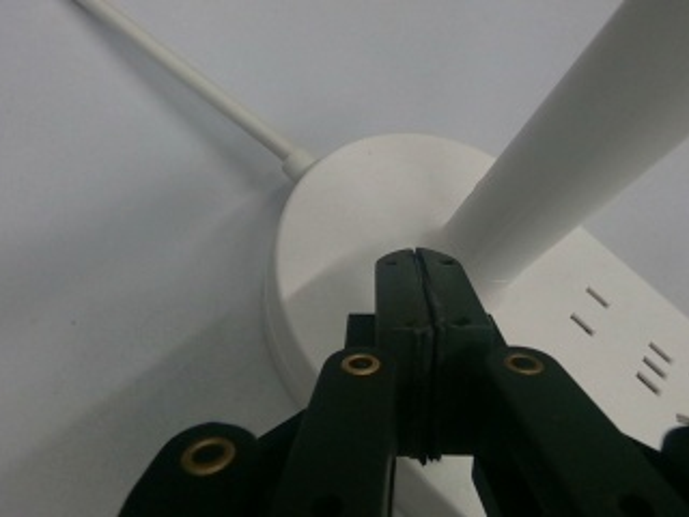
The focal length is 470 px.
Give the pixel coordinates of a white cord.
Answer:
(194, 82)

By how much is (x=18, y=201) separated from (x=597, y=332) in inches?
6.79

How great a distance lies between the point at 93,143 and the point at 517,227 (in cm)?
13.5

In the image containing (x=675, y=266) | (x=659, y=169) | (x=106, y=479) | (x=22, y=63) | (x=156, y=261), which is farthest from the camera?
(x=659, y=169)

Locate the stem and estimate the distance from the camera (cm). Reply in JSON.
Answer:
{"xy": [603, 130], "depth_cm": 7.2}

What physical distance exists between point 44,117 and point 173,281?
0.072 meters

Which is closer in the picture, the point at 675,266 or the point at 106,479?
the point at 106,479

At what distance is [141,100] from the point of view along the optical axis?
0.168 m

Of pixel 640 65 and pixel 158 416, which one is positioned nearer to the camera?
pixel 640 65

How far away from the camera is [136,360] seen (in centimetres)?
12.7

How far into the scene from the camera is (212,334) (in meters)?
0.135

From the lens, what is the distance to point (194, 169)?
160 millimetres

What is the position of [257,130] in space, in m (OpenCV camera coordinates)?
(-0.028, -0.042, 0.155)

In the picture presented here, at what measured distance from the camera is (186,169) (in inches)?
6.26

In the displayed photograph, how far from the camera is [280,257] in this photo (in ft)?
0.389

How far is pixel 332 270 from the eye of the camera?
12.0 centimetres

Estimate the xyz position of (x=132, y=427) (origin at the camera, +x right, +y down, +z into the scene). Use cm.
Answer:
(-5.3, 4.2, 12.0)

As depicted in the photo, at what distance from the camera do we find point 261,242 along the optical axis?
153 mm

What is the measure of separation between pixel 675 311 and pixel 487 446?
112 millimetres
